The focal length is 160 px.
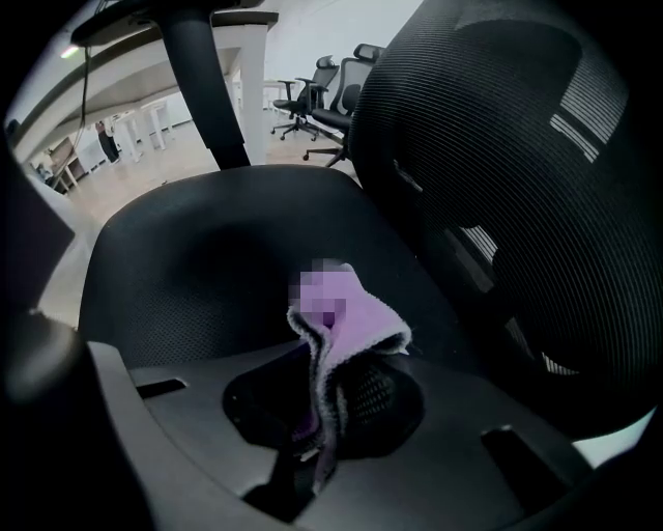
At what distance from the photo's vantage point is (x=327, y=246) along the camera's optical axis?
0.16 metres

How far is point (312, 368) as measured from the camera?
8.5 cm

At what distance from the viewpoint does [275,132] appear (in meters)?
1.74

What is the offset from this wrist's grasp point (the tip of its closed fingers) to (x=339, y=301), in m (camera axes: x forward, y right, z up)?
(0.000, 0.012, 0.026)

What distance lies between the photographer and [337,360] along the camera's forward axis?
76 millimetres

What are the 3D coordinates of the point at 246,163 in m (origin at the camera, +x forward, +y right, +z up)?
(0.209, -0.137, 0.159)

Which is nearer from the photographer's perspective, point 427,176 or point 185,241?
point 185,241

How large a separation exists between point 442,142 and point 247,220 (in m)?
0.20

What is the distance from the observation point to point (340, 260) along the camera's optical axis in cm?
15.5

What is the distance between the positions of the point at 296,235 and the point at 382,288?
0.331 feet

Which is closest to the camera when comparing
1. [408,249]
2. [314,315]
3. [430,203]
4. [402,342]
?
[402,342]

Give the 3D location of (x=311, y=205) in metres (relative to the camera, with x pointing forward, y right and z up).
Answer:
(0.182, -0.025, 0.068)

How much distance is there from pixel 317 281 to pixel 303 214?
0.09m

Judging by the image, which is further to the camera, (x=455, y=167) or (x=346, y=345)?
(x=455, y=167)

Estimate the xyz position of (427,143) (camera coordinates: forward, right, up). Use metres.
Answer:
(0.119, 0.094, 0.117)

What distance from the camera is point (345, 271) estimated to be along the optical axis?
0.425ft

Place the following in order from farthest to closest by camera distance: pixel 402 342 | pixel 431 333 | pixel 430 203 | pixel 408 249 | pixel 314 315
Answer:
pixel 408 249 → pixel 430 203 → pixel 431 333 → pixel 314 315 → pixel 402 342

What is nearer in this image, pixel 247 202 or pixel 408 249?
pixel 247 202

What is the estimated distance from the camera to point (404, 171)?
166 mm

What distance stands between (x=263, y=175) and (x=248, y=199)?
5.1cm

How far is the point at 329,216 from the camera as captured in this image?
0.18 m

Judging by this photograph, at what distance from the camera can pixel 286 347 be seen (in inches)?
3.12

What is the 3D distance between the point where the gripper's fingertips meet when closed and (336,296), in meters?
0.03

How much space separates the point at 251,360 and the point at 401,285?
0.15 m

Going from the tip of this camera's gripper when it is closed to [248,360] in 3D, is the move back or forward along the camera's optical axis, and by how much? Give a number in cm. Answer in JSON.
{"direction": "back", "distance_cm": 4.7}

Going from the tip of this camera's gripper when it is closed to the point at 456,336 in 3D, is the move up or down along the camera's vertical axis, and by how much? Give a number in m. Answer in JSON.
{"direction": "down", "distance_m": 0.030}

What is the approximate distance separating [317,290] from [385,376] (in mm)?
71
